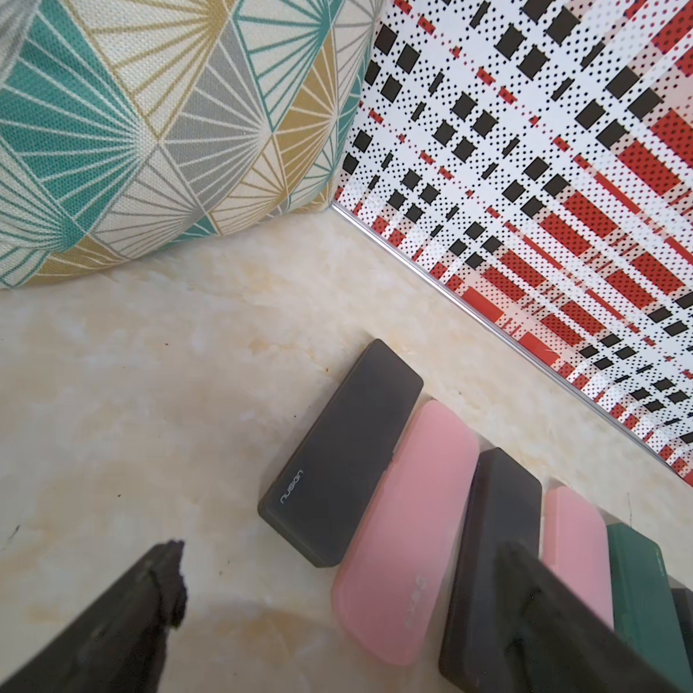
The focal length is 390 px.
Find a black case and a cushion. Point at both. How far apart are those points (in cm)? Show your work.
Black case: pixel (315, 499), depth ~ 28.5 cm
Cushion: pixel (100, 131), depth ~ 21.0 cm
Offset in the image plane ~ 24.2 cm
Depth offset = 28.5 - 21.0 = 7.5 cm
Straight-line distance = sqrt(offset in the image plane**2 + depth offset**2) = sqrt(24.2**2 + 7.5**2) = 25.3 cm
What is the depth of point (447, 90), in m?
0.43
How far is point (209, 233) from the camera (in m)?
0.33
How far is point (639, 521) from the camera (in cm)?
49.1
